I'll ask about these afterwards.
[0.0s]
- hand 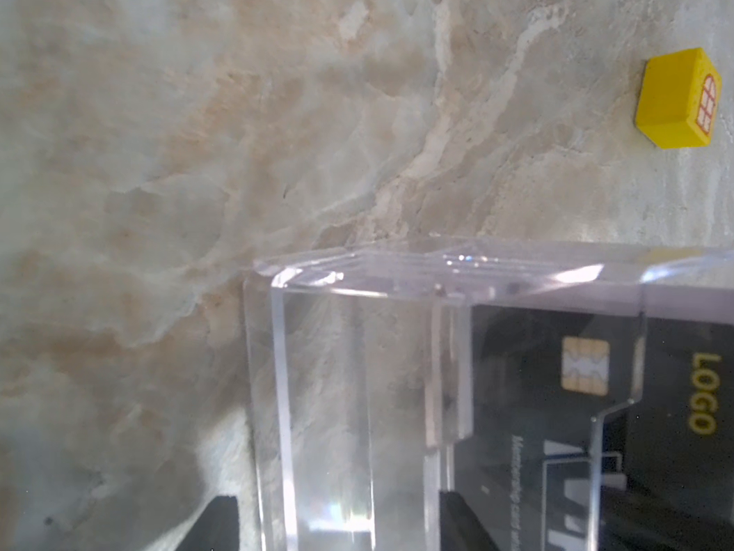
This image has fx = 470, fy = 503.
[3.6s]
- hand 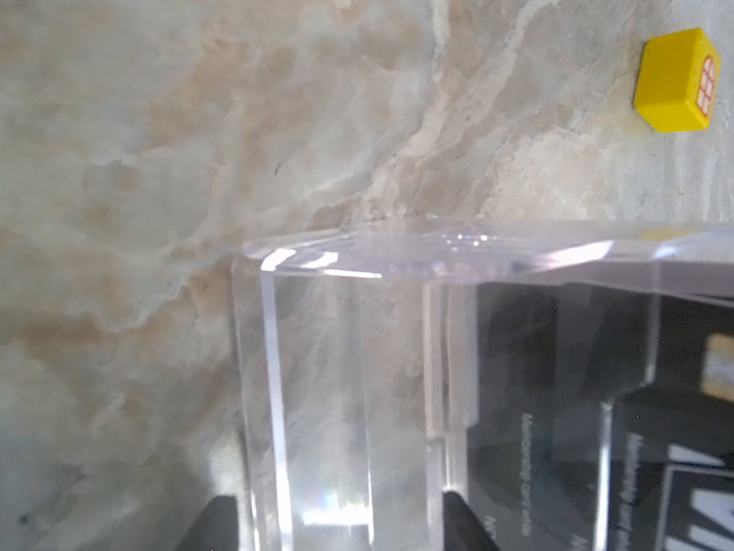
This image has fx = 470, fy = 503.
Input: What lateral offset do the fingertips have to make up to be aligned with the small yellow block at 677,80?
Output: right by 14.8 centimetres
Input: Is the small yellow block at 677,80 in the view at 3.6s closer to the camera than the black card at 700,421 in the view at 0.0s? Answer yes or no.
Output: no
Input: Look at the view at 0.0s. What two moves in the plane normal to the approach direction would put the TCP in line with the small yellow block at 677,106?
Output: right by 15.0 centimetres; up by 4.9 centimetres
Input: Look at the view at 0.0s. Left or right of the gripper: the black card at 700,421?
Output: right
